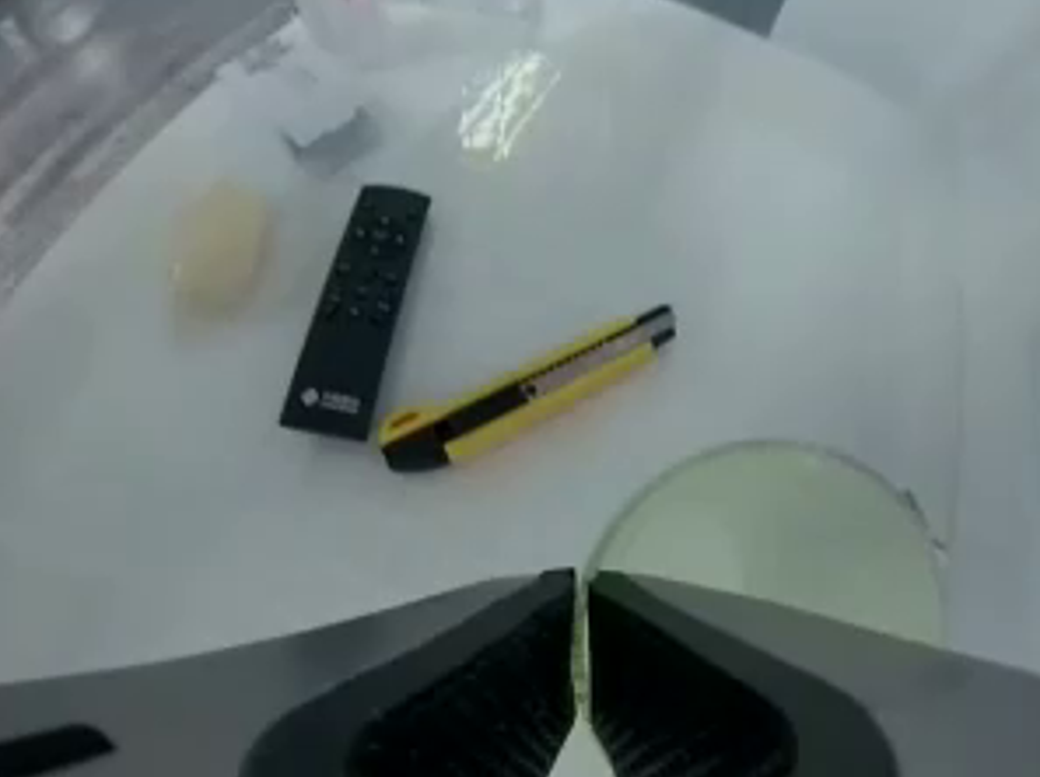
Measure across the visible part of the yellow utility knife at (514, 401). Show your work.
Real size ≈ 16.1 cm
Edges: (383, 457), (674, 335)
Size in the image = √((674 − 383)² + (457 − 335)²) = 316 px
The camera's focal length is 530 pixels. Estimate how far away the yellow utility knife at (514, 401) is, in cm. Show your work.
Depth = focal length × real size / size in the image = 530 × 16.1 / 316 = 27.0 cm
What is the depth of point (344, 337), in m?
0.253
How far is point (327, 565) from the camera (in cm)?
21.9
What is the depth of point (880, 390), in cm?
30.1
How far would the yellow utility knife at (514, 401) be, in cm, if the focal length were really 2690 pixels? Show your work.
Depth = focal length × real size / size in the image = 2690 × 16.1 / 316 = 137.1 cm
